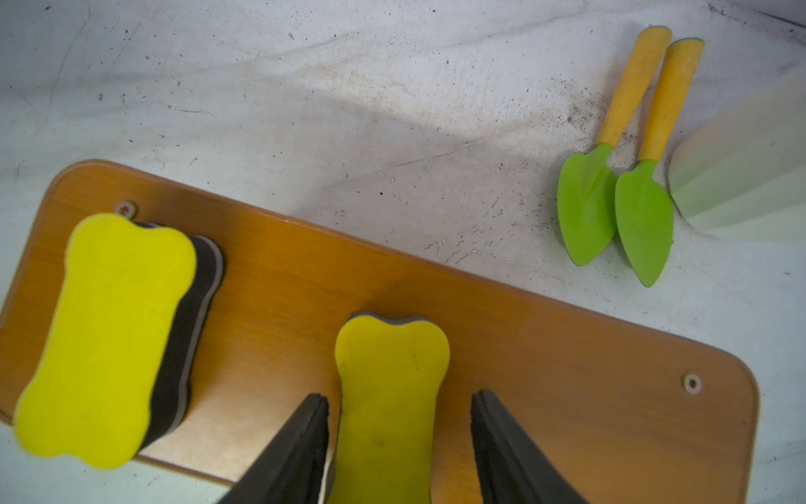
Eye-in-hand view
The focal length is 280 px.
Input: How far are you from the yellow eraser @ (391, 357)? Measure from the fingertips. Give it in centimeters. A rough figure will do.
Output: That's about 2 centimeters.
